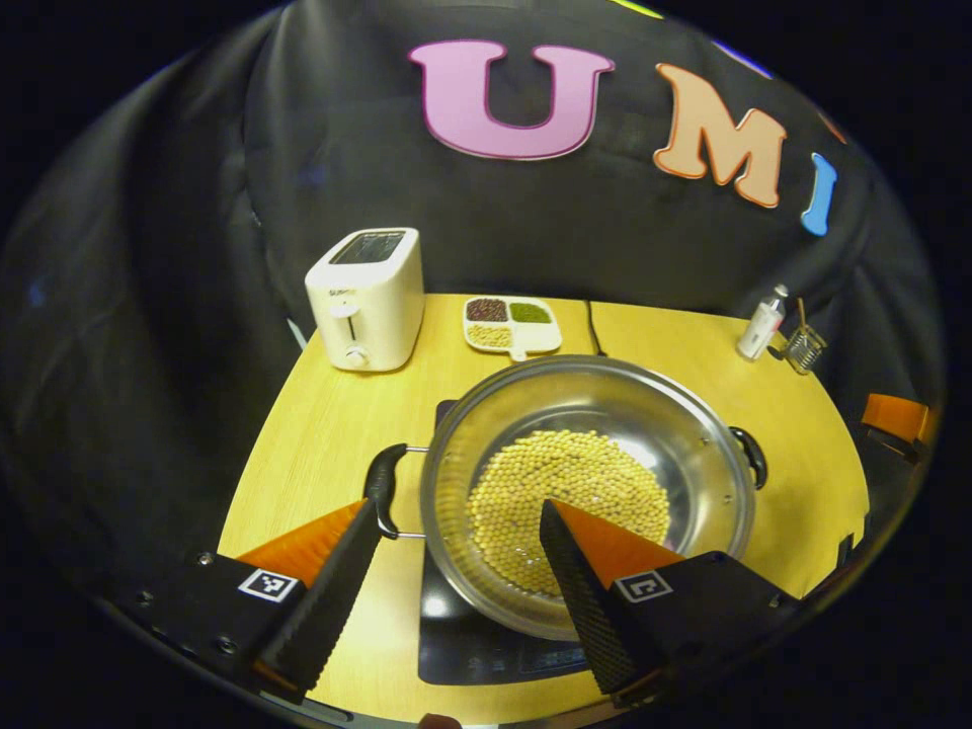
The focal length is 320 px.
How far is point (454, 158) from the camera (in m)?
0.417
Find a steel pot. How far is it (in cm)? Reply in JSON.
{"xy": [586, 485], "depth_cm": 25.7}
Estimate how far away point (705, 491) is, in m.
0.216
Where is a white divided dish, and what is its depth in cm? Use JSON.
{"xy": [513, 326], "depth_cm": 51.2}
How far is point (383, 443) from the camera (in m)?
0.355
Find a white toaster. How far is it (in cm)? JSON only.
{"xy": [367, 298], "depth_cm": 35.7}
